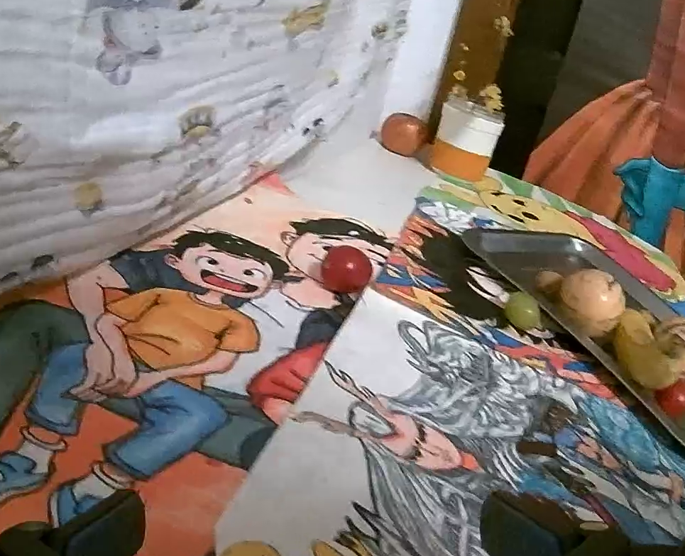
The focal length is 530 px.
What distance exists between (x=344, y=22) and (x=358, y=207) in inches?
7.16

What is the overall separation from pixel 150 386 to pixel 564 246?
47.1 cm

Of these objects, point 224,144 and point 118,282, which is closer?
point 118,282

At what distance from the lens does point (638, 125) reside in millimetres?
838

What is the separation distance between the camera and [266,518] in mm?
165

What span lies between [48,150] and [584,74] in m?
0.923

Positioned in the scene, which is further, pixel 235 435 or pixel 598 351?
pixel 598 351

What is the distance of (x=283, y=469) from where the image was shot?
0.625 feet

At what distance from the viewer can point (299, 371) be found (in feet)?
0.822

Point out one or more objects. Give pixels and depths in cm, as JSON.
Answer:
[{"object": "small round red fruit", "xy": [347, 268], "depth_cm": 32.3}, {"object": "hanging printed white cloth", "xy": [24, 89], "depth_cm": 16.3}, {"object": "picture-covered bench", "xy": [308, 501], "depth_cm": 17.8}, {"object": "small round green fruit", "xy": [522, 309], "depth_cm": 35.5}]

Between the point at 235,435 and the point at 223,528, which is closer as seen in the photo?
the point at 223,528

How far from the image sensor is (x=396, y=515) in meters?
0.183

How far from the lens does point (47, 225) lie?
204 mm

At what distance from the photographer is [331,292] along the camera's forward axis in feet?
1.097

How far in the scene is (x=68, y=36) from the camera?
172mm

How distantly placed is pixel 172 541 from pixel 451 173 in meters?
0.615

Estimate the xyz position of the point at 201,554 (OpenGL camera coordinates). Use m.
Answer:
(-0.045, -0.088, -0.149)

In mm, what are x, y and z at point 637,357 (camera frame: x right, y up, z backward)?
(203, -47, -318)
